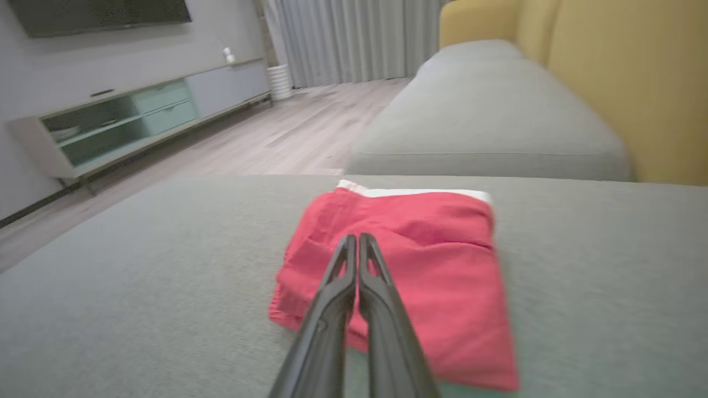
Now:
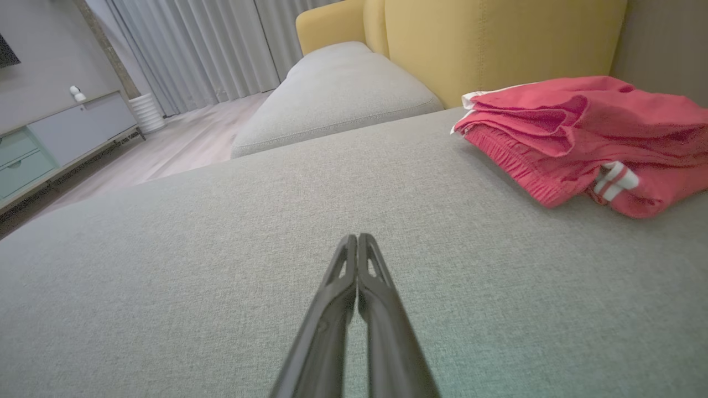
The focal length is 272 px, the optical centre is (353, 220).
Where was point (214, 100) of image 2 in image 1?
[339, 80]
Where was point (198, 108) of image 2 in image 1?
[323, 85]
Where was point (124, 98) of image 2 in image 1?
[264, 65]
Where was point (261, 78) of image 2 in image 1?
[388, 64]
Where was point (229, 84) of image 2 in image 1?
[356, 65]
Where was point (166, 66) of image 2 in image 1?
[306, 41]
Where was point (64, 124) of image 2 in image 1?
[213, 81]
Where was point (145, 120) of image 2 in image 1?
[277, 89]
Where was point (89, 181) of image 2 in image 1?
[220, 135]
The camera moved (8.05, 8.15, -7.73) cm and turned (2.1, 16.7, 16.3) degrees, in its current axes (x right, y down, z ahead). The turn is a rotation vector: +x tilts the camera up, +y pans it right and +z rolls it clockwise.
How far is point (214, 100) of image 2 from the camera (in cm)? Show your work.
Same point in image 1: (339, 80)
Lens distortion: small
With the camera's turn undone = (339, 80) rotated by (-2.1, -16.7, -16.3) degrees = (217, 103)
Shift in x = 217 - 214 = 3 px, too small to triangulate
Estimated depth ~ 366.1 cm
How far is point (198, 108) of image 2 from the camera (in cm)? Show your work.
Same point in image 1: (323, 85)
Lens distortion: small
With the camera's turn undone = (323, 85) rotated by (-2.1, -16.7, -16.3) degrees = (200, 111)
Shift in y = 111 - 108 = 3 px, too small to triangulate
Estimated depth ~ 367.1 cm
